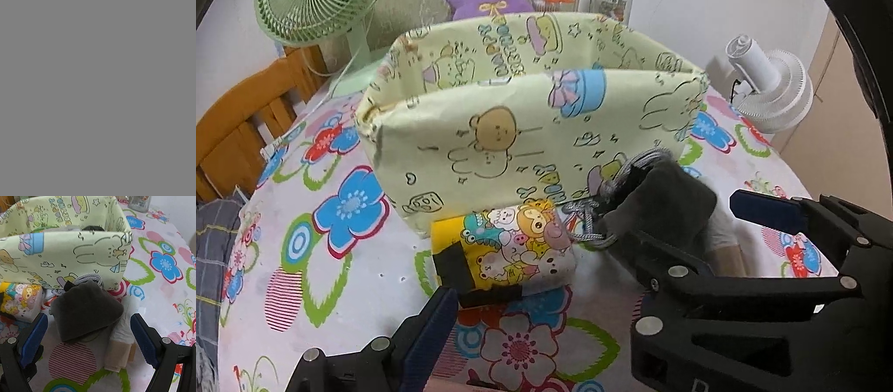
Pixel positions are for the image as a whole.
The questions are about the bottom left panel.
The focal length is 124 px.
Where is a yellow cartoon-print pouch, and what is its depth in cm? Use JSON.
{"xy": [19, 303], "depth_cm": 14.4}
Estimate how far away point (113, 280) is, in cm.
15.4
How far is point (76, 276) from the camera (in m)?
0.15
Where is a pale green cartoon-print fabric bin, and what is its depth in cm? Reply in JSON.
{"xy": [57, 257], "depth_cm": 12.1}
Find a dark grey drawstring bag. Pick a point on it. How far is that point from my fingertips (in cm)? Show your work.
Where the fingertips would meet: at (89, 316), depth ≈ 12.9 cm
Dark grey drawstring bag: at (85, 313), depth ≈ 11.7 cm
Forward = object depth - fingertip depth = 11.7 - 12.9 = -1.2 cm
Right of the fingertips ≈ -0.4 cm
Down from the fingertips ≈ -0.6 cm
Total distance = √(forward² + right² + down²) = √((-1.2)² + (-0.4)² + (-0.6)²) = 1.4 cm
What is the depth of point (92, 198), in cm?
19.2
